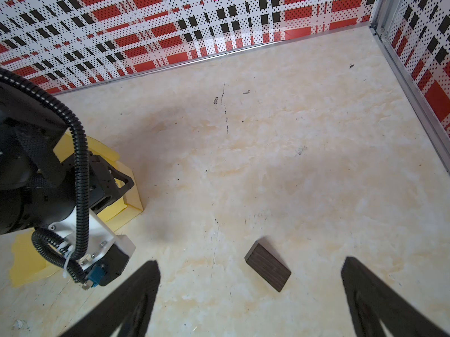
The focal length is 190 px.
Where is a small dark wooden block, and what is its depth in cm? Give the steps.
Pixel: (268, 267)
Endpoints: (249, 250), (285, 282)
Size in pixels = √((285 - 249)² + (282 - 250)²) = 48 px
Real size ≈ 6.4 cm
Distance = focal length · real size / size in pixels = 190 · 6.4 / 48 = 25.3 cm
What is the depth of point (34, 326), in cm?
30.3
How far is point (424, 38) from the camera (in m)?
0.37
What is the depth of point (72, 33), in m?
0.51
